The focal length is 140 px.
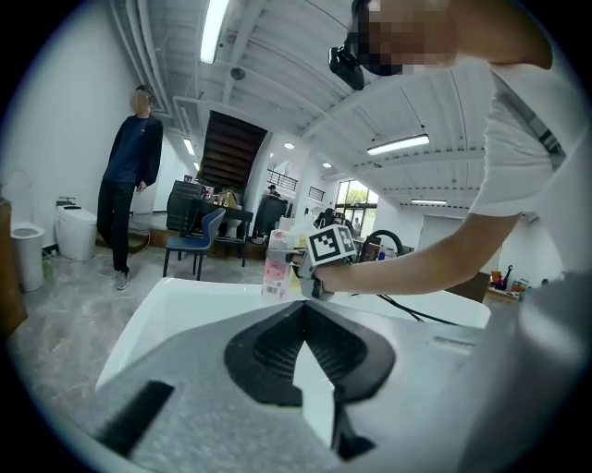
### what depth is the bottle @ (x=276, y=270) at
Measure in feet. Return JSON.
{"result_ft": 1.1}

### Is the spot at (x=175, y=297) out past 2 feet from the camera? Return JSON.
{"result": false}

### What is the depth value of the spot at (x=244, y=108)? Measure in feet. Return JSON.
{"result_ft": 6.9}

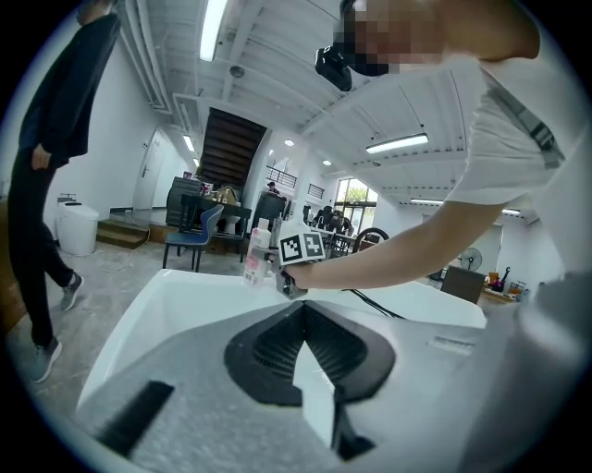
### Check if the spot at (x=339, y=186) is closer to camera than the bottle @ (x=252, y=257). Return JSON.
{"result": false}

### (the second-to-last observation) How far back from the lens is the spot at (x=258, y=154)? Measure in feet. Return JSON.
{"result_ft": 10.6}

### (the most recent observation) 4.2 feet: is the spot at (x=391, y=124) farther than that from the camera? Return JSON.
{"result": true}

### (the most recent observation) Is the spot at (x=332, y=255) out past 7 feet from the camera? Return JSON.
{"result": true}

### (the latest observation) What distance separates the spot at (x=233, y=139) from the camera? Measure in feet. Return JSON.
{"result_ft": 9.2}

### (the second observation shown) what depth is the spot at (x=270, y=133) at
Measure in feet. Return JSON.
{"result_ft": 8.9}

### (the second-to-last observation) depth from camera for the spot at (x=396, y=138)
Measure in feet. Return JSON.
{"result_ft": 6.7}

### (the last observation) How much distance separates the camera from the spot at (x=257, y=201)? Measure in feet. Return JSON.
{"result_ft": 9.7}

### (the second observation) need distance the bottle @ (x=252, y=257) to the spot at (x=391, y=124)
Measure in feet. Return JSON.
{"result_ft": 9.9}

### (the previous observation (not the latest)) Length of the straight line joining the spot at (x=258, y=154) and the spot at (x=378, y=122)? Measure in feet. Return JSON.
{"result_ft": 9.2}

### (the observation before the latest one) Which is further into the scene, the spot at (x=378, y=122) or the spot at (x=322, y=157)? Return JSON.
{"result": "spot at (x=322, y=157)"}

